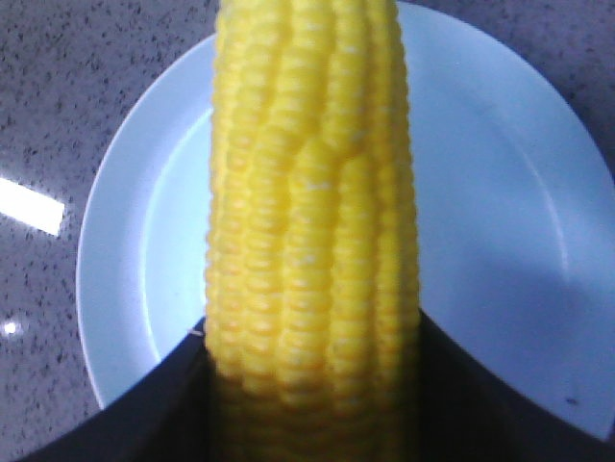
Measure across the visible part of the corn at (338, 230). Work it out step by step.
Physical size ≈ 4.1 cm
Endpoints: (210, 230), (415, 230)
Size in the image = 415 − 210 = 205 px
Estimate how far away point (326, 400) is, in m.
0.082
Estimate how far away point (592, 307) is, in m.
0.148
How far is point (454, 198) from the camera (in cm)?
16.5
